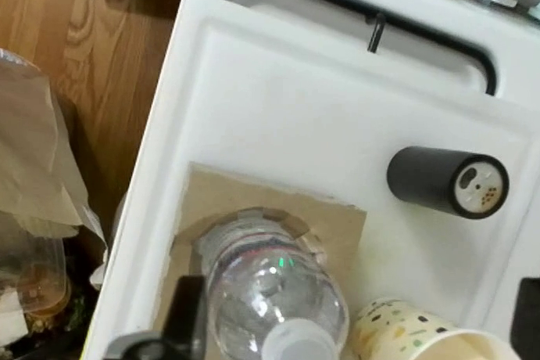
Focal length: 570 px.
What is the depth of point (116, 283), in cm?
41.2
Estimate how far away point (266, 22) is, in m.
0.39
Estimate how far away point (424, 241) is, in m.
0.43
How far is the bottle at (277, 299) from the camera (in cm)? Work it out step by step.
Actual size: about 5.8 cm
Edge pixels: (219, 347), (319, 266)
Size in pixels = sqrt((319 - 219)^2 + (347 - 266)^2) = 129 px
Depth = focal length * actual size / size in pixels = 570 * 5.8 / 129 = 25.6 cm
